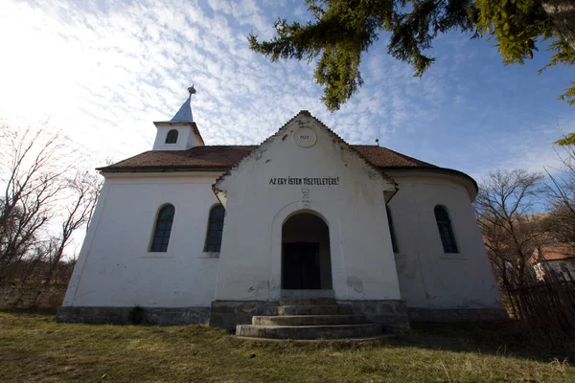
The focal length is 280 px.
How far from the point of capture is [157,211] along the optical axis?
523 inches

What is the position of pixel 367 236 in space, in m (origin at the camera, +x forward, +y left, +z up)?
(9.12, -2.65, -1.47)

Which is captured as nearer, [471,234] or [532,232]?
[471,234]

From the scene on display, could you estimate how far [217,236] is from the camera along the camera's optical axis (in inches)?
500

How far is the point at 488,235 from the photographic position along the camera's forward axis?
930 inches

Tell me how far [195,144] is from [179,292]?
11887 millimetres

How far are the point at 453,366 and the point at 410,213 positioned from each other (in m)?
8.95

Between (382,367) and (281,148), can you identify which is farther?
(281,148)

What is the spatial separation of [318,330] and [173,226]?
893cm

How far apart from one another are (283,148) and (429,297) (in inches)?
332

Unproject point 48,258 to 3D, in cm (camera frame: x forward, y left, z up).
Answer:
(2195, 1904, -530)

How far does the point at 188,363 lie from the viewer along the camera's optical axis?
4762mm

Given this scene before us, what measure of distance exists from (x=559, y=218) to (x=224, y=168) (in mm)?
19598

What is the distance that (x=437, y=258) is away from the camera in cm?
1179

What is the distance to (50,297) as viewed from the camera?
49.3 feet

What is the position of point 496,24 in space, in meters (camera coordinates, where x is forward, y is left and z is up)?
(5.32, -4.04, 3.23)

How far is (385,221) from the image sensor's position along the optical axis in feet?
30.7

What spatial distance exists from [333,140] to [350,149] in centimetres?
72

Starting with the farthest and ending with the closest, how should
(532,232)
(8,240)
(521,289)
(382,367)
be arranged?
(532,232) > (8,240) > (521,289) > (382,367)

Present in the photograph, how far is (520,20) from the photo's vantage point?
5477mm

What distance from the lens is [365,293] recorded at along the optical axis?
27.5 feet

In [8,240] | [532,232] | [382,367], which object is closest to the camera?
[382,367]
